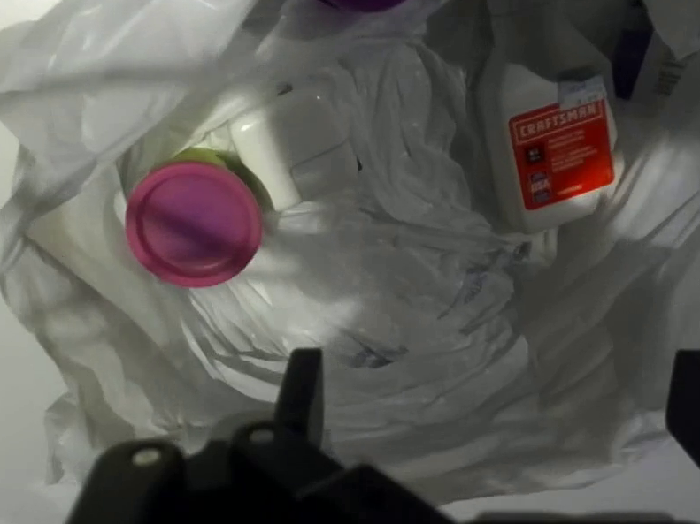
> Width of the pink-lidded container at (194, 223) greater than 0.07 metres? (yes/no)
no
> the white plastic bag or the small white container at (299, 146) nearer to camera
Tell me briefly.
The nearer one is the white plastic bag.
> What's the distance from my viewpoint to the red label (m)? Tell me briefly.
It's roughly 0.290 metres from the lens.
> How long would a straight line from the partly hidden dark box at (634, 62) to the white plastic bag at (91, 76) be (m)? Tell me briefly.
I get 0.220 metres.
